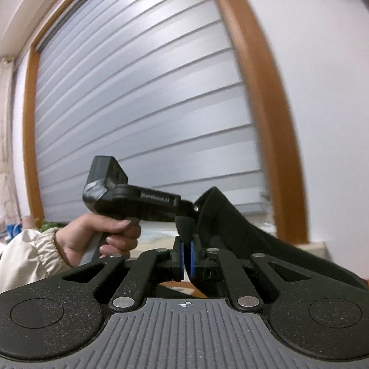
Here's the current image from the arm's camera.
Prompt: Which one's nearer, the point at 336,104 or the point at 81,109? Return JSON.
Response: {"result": "point at 336,104"}

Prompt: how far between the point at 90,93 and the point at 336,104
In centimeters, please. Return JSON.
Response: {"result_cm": 81.8}

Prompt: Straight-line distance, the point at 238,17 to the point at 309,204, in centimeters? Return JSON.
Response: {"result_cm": 45.2}

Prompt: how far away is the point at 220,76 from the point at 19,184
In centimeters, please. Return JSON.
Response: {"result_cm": 142.7}

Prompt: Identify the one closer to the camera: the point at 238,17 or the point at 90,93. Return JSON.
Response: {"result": "point at 238,17"}

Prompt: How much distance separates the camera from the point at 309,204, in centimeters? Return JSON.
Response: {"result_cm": 35.6}

